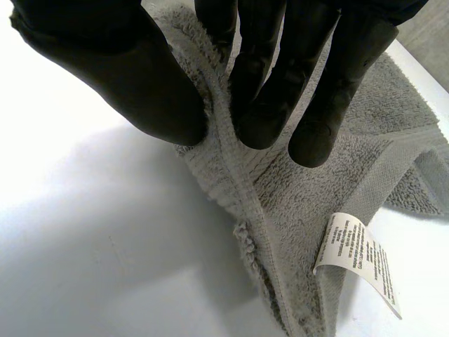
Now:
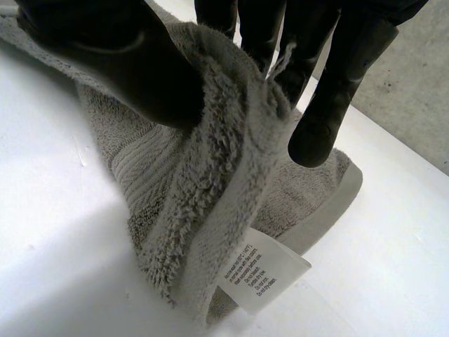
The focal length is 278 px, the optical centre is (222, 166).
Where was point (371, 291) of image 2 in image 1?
out of view
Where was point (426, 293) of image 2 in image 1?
out of view
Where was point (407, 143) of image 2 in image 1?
out of view
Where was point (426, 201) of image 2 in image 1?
out of view
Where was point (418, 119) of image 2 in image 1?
out of view
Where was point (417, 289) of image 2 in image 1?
out of view
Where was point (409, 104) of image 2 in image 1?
out of view
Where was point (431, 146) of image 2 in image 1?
out of view
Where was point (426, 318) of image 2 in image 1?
out of view
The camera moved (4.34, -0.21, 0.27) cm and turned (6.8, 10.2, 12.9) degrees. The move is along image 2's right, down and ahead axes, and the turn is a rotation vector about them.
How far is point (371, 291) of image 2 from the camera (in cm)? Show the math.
Match in image 1: out of view, so can't triangulate
Depth by eye ≈ 21.8 cm
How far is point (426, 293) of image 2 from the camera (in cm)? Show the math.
Match in image 1: out of view, so can't triangulate
Depth by eye ≈ 24.3 cm
